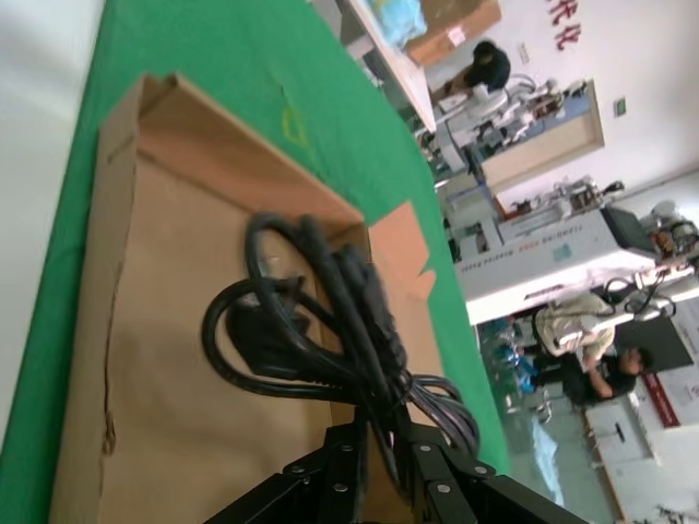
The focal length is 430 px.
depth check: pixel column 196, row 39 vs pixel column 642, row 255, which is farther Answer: pixel column 642, row 255
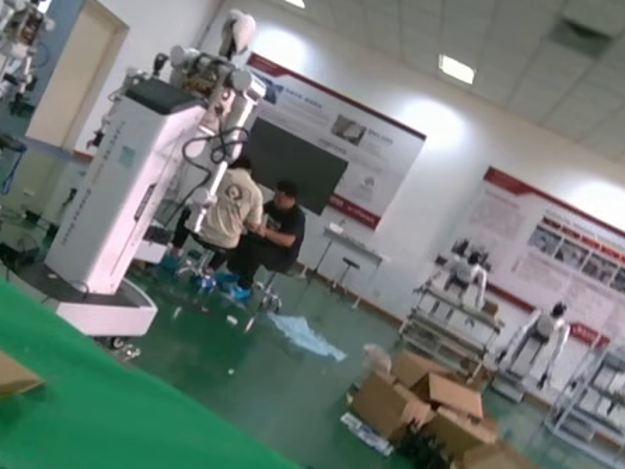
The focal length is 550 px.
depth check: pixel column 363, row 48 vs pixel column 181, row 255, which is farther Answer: pixel column 363, row 48
